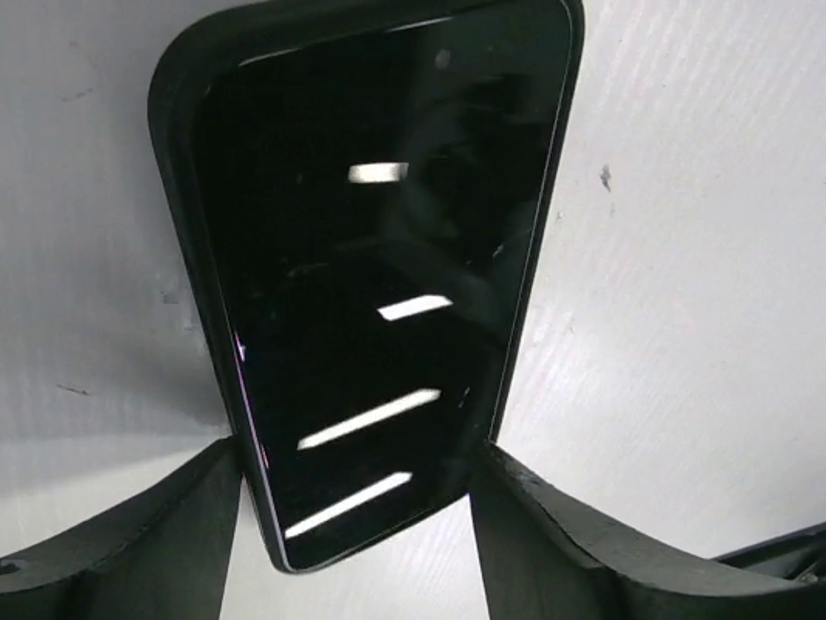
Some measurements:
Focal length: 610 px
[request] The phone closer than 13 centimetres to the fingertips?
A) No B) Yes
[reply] B
